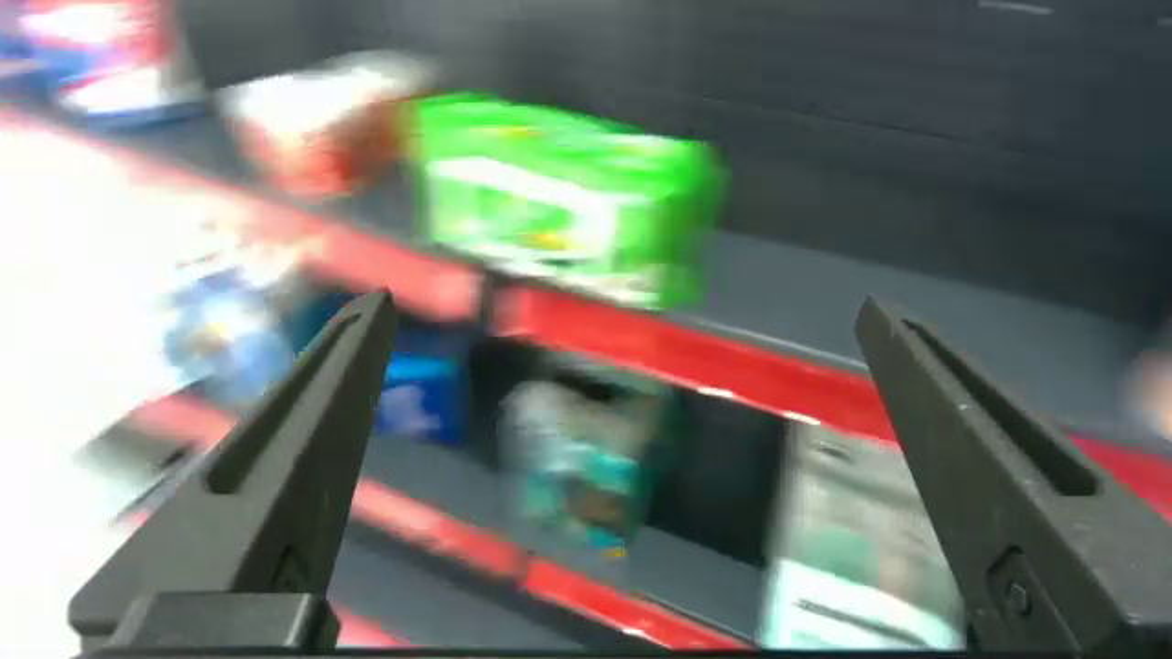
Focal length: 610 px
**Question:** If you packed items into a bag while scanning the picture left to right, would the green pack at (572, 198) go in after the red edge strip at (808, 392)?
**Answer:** no

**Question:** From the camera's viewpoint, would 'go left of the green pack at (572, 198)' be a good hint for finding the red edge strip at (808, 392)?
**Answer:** no

